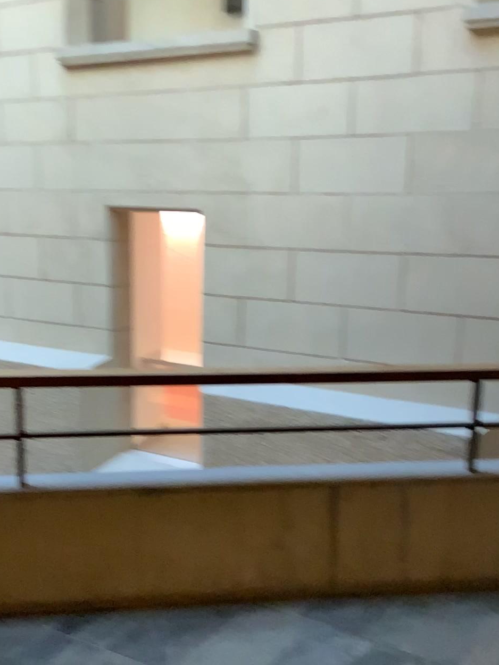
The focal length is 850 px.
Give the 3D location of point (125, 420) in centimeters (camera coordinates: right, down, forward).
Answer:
(-48, 34, 328)

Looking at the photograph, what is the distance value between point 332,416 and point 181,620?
0.99 metres

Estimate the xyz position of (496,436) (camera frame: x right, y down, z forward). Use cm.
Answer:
(107, 45, 367)

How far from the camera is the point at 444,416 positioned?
354cm

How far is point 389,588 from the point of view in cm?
347

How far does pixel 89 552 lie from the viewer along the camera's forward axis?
10.6 feet

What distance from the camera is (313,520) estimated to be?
11.1 ft

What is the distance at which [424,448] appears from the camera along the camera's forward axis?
3.58 m

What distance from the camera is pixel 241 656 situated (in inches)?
114

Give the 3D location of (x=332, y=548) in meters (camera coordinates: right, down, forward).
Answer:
(0.34, 0.88, 3.42)

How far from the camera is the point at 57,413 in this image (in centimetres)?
322

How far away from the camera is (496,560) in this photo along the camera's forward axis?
3544 mm

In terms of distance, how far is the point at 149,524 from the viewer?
326 cm
